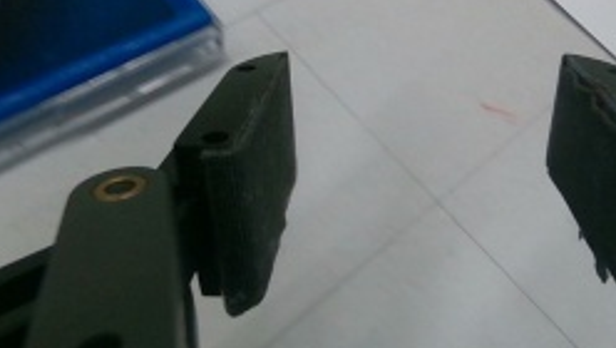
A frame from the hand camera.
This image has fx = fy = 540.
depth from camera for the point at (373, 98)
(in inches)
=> 6.9
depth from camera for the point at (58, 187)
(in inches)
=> 6.3
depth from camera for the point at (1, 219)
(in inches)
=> 6.1
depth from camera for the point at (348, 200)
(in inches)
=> 6.3
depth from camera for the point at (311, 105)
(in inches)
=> 6.8
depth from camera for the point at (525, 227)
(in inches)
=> 6.2
